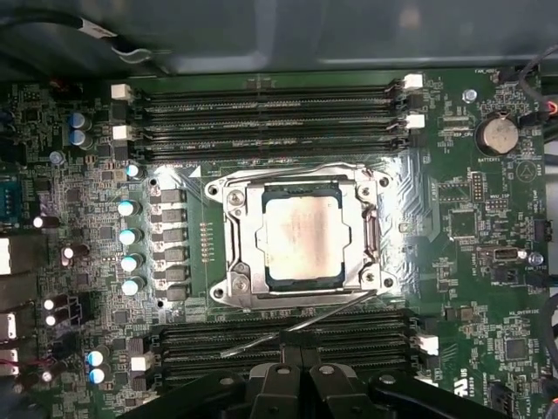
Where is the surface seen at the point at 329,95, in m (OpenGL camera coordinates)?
(0.028, 0.065, -0.190)

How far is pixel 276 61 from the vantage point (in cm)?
18.3

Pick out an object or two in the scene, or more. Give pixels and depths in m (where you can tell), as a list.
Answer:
- thin metal lever (297, 327)
- cpu (302, 236): 0.185 m

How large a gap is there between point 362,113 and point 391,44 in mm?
37

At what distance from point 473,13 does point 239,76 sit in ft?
0.373

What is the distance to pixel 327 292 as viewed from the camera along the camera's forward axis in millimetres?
189

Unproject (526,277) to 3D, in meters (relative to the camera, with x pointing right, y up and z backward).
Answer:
(0.145, -0.036, -0.199)

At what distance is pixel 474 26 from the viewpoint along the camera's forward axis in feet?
0.510

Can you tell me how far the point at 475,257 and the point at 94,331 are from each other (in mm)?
219

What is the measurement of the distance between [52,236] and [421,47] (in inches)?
8.58

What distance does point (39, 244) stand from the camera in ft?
0.592

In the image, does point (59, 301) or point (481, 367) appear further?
point (481, 367)

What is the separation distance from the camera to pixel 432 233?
0.197 metres

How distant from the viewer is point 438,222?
7.74 inches

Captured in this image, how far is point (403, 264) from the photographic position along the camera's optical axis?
196 millimetres

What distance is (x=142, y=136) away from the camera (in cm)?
17.8
